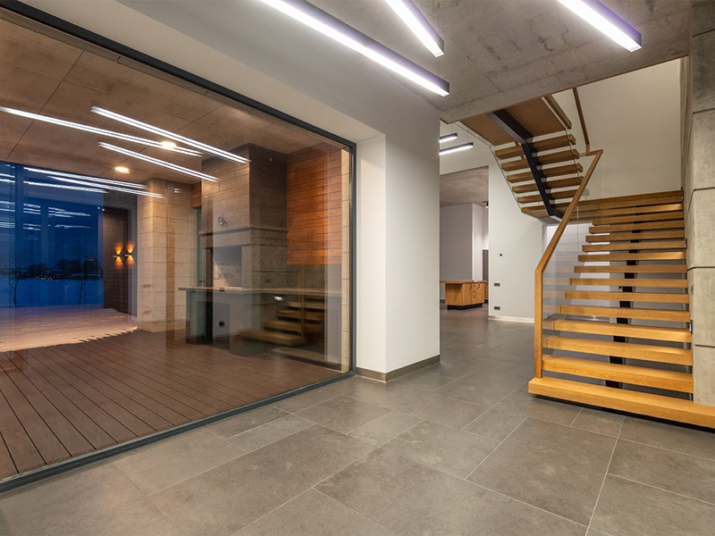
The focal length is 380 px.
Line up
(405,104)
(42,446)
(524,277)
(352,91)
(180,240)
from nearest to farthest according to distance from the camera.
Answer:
(42,446) → (180,240) → (352,91) → (405,104) → (524,277)

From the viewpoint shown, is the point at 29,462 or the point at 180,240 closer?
the point at 29,462

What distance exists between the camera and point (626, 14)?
3.23 metres

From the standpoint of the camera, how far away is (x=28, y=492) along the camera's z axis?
207cm

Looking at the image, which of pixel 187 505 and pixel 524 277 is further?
pixel 524 277

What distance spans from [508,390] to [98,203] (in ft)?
12.5

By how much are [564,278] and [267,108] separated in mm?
3767

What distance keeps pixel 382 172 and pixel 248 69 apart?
70.1 inches

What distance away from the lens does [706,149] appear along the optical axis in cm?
293

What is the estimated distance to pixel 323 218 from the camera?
13.8 ft

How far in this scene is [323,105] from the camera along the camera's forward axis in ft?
11.4

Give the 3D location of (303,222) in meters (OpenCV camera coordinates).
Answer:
(-0.56, -0.47, 4.02)

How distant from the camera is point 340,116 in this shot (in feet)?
12.1

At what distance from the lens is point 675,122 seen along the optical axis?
719 cm

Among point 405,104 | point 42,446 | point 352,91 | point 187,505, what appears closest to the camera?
point 187,505

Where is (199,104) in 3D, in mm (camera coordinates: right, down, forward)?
(-1217, -1261, 2987)

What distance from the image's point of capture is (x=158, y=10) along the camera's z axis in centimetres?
231

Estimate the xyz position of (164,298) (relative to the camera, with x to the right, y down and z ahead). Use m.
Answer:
(-1.41, 0.23, 2.83)

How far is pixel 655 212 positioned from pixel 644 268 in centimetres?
183

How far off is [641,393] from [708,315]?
33.0 inches

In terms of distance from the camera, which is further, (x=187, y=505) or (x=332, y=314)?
(x=332, y=314)

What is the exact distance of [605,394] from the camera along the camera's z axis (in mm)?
3243

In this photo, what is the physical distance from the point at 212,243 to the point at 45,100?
132cm
